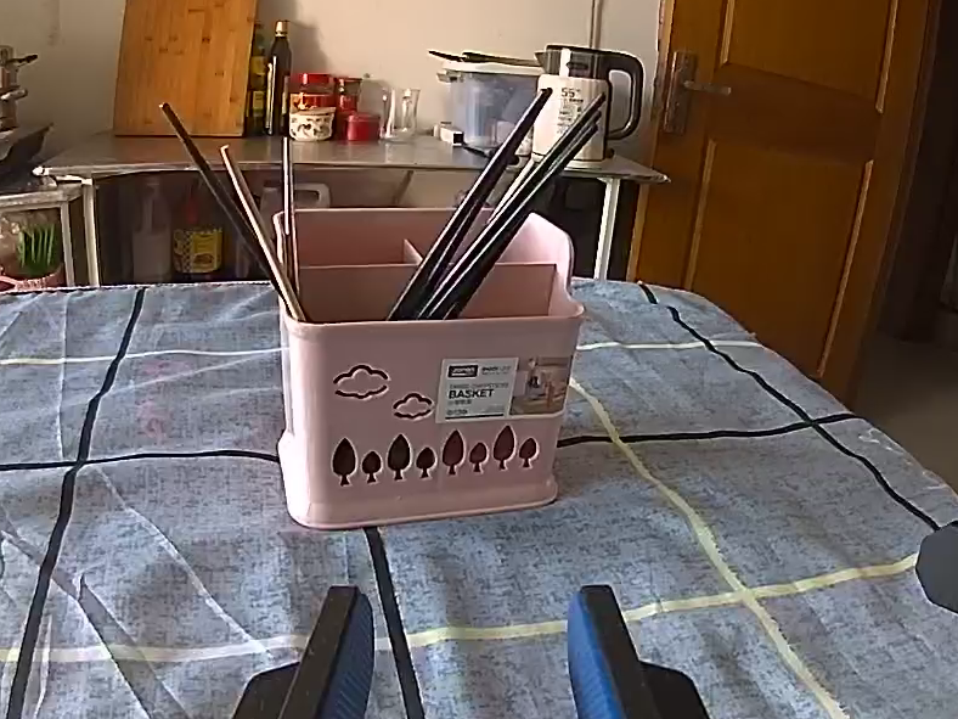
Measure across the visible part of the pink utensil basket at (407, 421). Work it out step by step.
Actual size ≈ 14.3 cm
Edges: (284, 367), (571, 372)
Size in the image = √((571 − 284)² + (372 − 367)²) = 287 px
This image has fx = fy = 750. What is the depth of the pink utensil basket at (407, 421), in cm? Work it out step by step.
Depth = focal length × actual size ÷ size in the image = 750 × 14.3 ÷ 287 = 37.4 cm
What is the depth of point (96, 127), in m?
1.492
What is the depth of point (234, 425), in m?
0.447
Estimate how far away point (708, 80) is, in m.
1.461
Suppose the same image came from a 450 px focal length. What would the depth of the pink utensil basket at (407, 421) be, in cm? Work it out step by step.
Depth = focal length × actual size ÷ size in the image = 450 × 14.3 ÷ 287 = 22.4 cm
